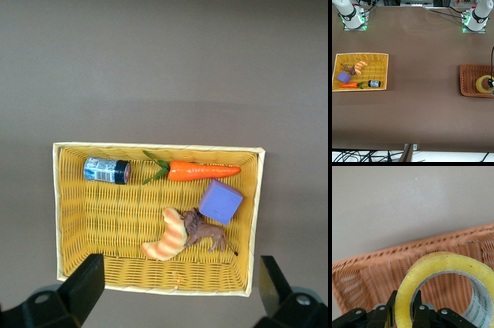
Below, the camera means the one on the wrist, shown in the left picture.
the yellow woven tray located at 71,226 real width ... 15.1 in
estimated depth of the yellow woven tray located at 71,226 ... 21.2 in
